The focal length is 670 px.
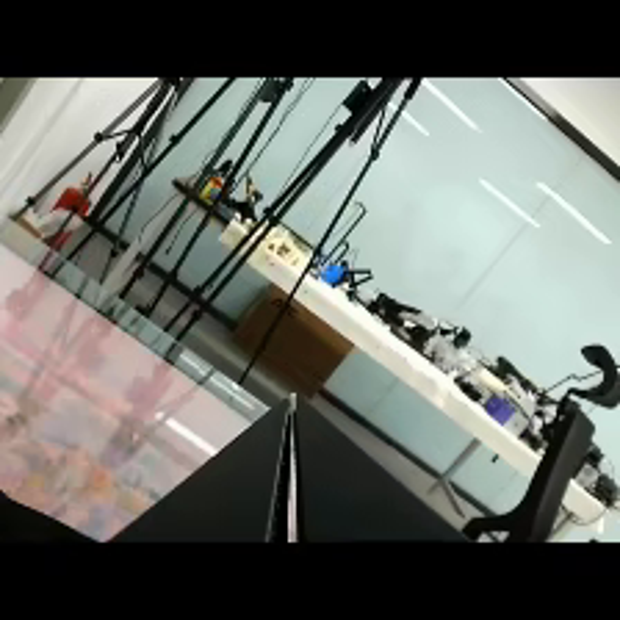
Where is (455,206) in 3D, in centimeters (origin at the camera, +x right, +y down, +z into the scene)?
(90.3, -62.4, 361.9)

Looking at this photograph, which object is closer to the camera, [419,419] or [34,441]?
[34,441]

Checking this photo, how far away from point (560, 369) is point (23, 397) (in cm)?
362.2

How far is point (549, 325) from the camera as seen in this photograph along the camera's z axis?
12.169 feet

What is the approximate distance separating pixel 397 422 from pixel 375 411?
153 millimetres

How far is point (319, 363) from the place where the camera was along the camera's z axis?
12.812 ft

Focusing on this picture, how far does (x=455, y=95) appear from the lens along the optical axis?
11.487 feet

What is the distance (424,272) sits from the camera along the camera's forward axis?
12.163 feet

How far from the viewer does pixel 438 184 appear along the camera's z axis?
3601 mm

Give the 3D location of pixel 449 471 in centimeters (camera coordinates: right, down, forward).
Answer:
(99.0, 93.7, 410.6)

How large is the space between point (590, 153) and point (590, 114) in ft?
0.657

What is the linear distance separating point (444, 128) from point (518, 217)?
0.629 metres

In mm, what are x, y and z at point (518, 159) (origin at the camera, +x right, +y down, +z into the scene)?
(1224, -862, 3541)

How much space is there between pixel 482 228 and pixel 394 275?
1.775 feet

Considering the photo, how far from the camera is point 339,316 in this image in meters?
2.302

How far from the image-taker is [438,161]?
11.731 feet

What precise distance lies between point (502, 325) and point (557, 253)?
489mm

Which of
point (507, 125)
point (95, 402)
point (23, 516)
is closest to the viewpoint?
point (23, 516)

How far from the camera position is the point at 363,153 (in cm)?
347.8

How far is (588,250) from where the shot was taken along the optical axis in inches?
142.16

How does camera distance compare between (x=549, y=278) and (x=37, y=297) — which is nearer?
(x=37, y=297)

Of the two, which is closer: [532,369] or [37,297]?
[37,297]

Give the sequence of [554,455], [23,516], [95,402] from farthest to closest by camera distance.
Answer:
[554,455]
[95,402]
[23,516]
